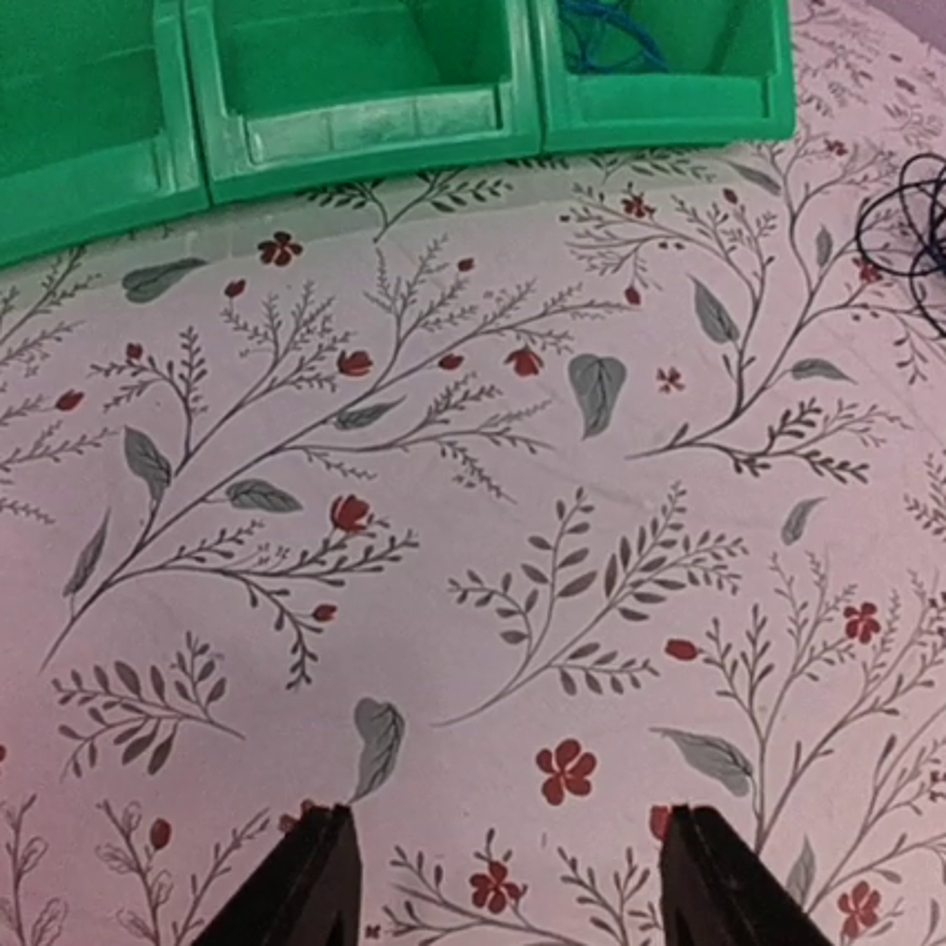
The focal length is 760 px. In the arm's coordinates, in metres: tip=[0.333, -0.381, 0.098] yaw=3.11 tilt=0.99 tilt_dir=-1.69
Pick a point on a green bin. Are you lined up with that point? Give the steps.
Green bin: at (350, 54)
Going straight down, the gripper lands at: (461, 851)
Offset right in the picture ≈ -0.066 m
Offset up in the picture ≈ 0.330 m
Picture right, in the arm's axes = (cos(yaw), sin(yaw)) = (cos(3.11), sin(3.11)) = (-1.000, 0.032)
Picture up, in the arm's axes = (-sin(yaw), cos(yaw)) = (-0.032, -1.000)
Move = offset right × picture right + offset up × picture up = -0.066 × (-1.000, 0.032) + 0.330 × (-0.032, -1.000) = (0.055, -0.332) m
New position = tip + move = (0.333, -0.381) + (0.055, -0.332) = (0.388, -0.713) m
Distance to move = √(0.055² + (-0.332)²) = 0.337 m
Lined up (within 0.02 m)? 0.337 ≥ 0.02, so no
